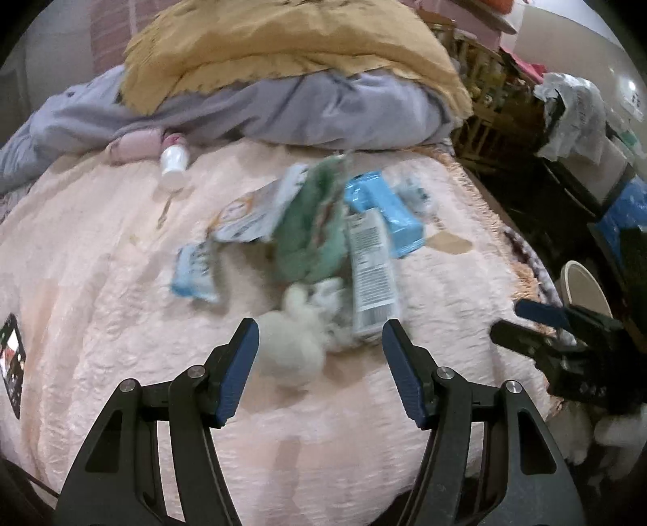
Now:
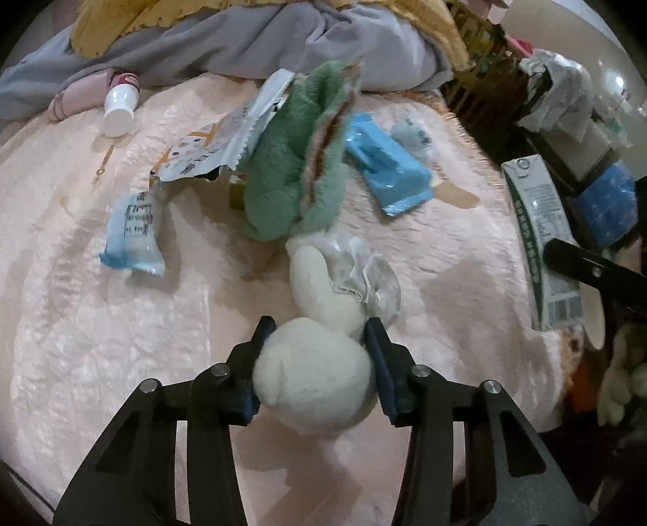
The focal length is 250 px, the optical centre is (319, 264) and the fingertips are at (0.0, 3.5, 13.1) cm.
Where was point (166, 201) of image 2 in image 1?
[219, 250]
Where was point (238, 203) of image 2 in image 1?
[271, 256]
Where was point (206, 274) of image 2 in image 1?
[248, 304]
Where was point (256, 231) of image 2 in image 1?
[283, 277]
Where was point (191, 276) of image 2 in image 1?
[237, 305]
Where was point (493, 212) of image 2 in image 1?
[484, 254]
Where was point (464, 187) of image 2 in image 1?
[459, 234]
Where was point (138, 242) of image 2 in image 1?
[200, 280]
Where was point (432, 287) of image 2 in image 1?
[414, 320]
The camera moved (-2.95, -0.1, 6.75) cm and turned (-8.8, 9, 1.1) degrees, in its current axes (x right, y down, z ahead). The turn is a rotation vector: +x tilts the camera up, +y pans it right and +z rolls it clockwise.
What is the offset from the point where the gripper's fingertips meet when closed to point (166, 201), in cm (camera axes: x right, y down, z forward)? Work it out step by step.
In image 1: (219, 250)
Lens distortion: too large to triangulate
Depth ≈ 16.7 cm
Right of the camera ≈ -12.1 cm
Down from the camera ≈ -5.0 cm
Offset = (right, down, depth) − fingertips = (-12.1, -5.0, 16.7) − (0.0, 3.5, 13.1) = (-12.1, -8.5, 3.6) cm
Between the fingers? no
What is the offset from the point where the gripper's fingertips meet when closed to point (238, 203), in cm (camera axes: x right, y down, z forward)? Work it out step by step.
In image 1: (271, 256)
Lens distortion: too large to triangulate
Depth ≈ 17.2 cm
Right of the camera ≈ -5.9 cm
Down from the camera ≈ -4.5 cm
Offset = (right, down, depth) − fingertips = (-5.9, -4.5, 17.2) − (0.0, 3.5, 13.1) = (-5.9, -8.0, 4.1) cm
Between the fingers? no
